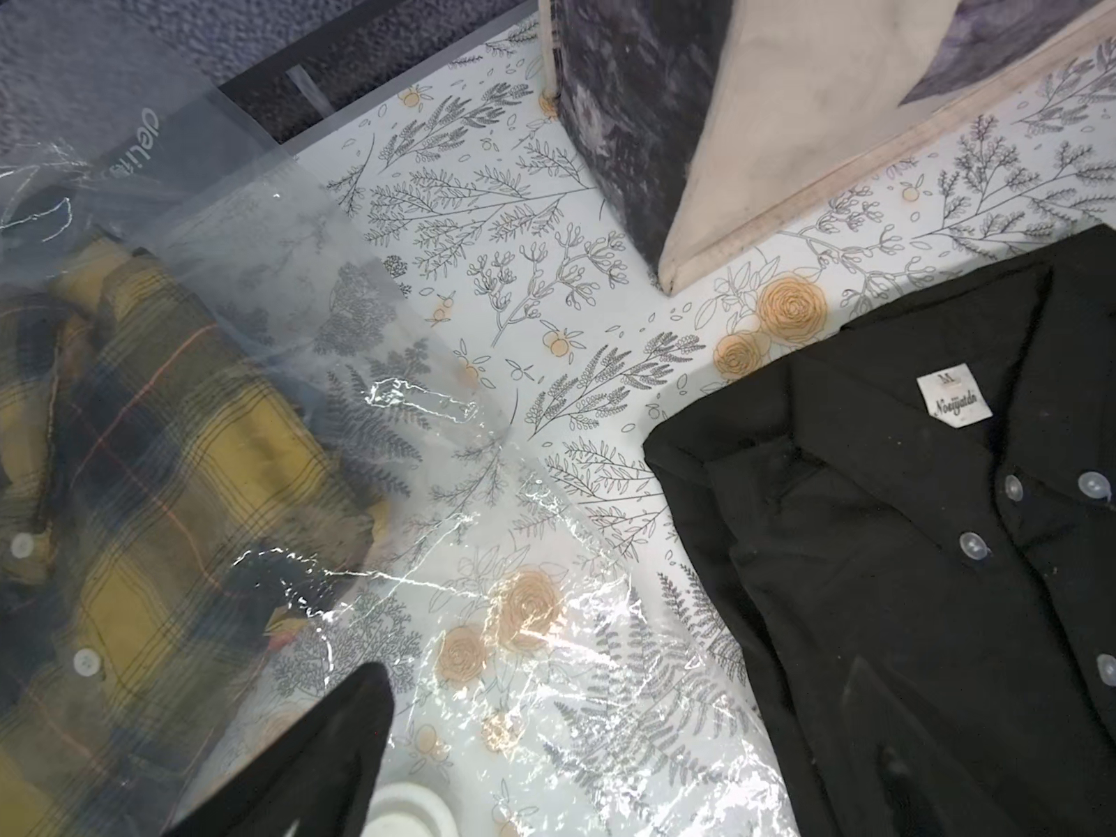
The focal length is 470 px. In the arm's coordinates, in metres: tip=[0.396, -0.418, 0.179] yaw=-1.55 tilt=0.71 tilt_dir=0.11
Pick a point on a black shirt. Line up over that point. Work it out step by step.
Black shirt: at (1029, 678)
Spot straight below the gripper: (634, 593)
Offset right in the image ≈ 0.171 m
Offset up in the image ≈ -0.031 m
Image right, in the arm's axes = (cos(yaw), sin(yaw)) = (cos(-1.55), sin(-1.55)) = (0.021, -1.000)
Image up, in the arm's axes = (-sin(yaw), cos(yaw)) = (1.000, 0.021)
Move = offset right × image right + offset up × image up = 0.171 × (0.021, -1.000) + (-0.031) × (1.000, 0.021) = (-0.027, -0.172) m
Target = tip + move = (0.396, -0.418) + (-0.027, -0.172) = (0.369, -0.590) m
Distance to move = √((-0.027)² + (-0.172)²) = 0.174 m
Lined up already (within 0.02 m)? 0.174 ≥ 0.02, so no
